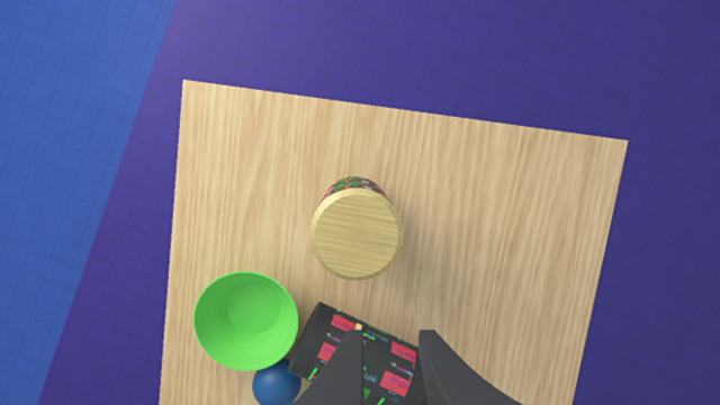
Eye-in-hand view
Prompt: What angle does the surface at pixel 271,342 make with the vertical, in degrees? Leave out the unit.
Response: 34

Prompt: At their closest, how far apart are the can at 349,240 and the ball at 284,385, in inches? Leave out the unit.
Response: 5.0

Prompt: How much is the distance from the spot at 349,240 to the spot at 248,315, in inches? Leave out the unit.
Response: 7.2

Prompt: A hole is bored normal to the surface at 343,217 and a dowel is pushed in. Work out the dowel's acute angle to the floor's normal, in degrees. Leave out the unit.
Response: 0

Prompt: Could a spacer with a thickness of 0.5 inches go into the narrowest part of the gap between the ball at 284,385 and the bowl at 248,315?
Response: Nope

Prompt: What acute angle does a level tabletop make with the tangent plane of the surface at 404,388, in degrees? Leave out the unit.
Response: 16

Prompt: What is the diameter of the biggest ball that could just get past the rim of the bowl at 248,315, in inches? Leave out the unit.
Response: 3.7

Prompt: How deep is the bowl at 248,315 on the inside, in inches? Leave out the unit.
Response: 1.2

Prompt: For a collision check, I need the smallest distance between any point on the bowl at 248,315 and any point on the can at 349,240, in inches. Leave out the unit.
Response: 2.3

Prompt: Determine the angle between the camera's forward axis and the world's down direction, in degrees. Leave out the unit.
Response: 8

